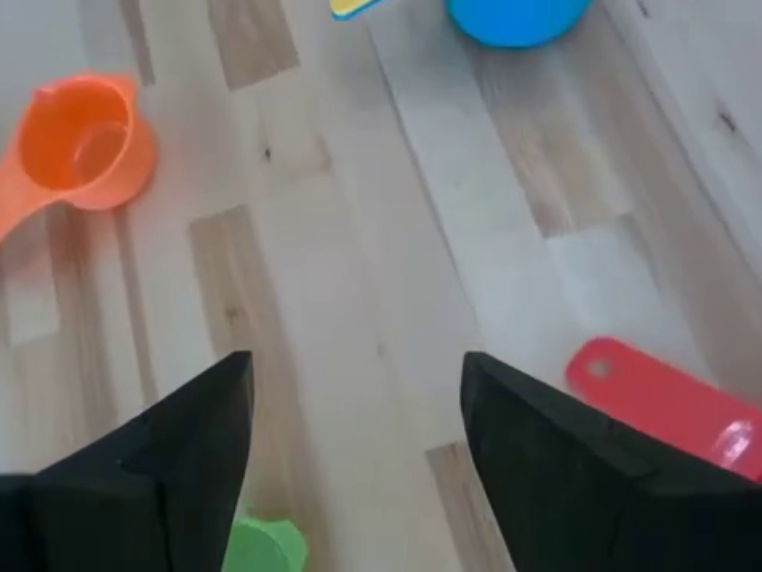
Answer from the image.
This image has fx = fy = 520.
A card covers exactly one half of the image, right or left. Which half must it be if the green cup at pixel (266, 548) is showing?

Right.

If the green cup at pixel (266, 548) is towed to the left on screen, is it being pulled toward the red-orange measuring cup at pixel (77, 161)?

Yes.

